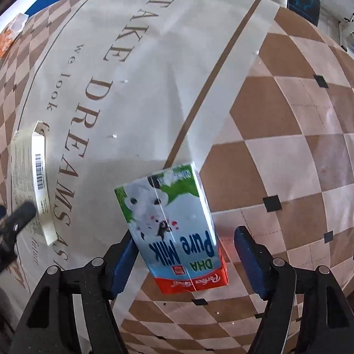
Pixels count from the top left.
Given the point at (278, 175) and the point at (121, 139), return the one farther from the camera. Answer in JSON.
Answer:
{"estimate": "point at (121, 139)"}
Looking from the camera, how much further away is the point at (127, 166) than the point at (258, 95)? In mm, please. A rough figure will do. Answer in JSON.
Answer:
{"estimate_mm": 28}
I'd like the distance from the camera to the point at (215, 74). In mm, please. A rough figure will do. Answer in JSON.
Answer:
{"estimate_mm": 111}
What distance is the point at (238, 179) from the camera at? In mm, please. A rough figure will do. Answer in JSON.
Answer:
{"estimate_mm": 119}
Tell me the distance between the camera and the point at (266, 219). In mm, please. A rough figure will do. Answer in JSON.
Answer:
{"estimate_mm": 118}
